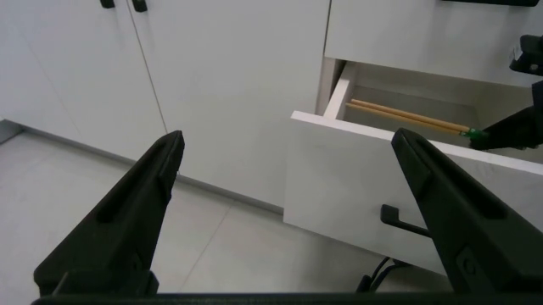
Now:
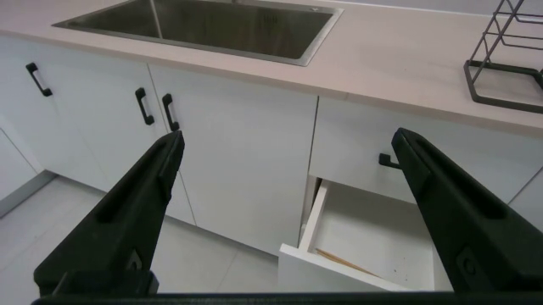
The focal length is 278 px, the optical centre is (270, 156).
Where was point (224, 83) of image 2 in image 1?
out of view
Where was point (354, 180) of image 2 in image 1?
[391, 53]
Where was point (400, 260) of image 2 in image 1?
hidden
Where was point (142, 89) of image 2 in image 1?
out of view
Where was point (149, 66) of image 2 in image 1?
out of view
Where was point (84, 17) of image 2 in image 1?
out of view
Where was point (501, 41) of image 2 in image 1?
out of view
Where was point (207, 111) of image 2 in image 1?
out of view
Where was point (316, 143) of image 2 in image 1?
out of view
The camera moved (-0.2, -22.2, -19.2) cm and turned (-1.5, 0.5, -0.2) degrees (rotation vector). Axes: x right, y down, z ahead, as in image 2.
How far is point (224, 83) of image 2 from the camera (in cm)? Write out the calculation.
Match in image 1: out of view, so can't triangulate
Estimated depth ≈ 57.0 cm
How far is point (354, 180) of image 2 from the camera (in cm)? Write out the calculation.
Match in image 1: (391, 53)
Lens distortion: small
With the camera's turn undone = (391, 53) rotated by (1.5, -0.5, 0.2) degrees = (390, 45)
Shift in y = 45 - 180 = -135 px
Pixels from centre = 45 - 156 = -111 px
Depth = (focal length × move down - pixels from centre × move ahead) / shift = (278 × (-22.2) - (-111) × (-19.2)) / (-135) = (-6171.6 - 2131.2) / (-135) = -8302.8 / (-135) = 61.5 cm
